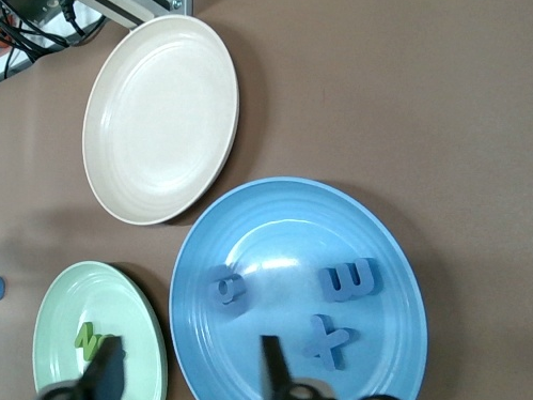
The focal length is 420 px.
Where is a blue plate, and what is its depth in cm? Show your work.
Pixel: (262, 258)
Edge pixels: (259, 181), (313, 378)
Apparent span = √((313 − 259)² + (378 − 181)²) = 204 px
Real span ≈ 14.8 cm
Distance from the camera = focal length × real span ÷ apparent span = 420 × 14.8 ÷ 204 = 30.5 cm
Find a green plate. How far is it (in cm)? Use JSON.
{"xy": [91, 292], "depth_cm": 44.7}
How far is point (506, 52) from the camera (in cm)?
24.6
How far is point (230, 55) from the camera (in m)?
0.37
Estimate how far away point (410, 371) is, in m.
0.24
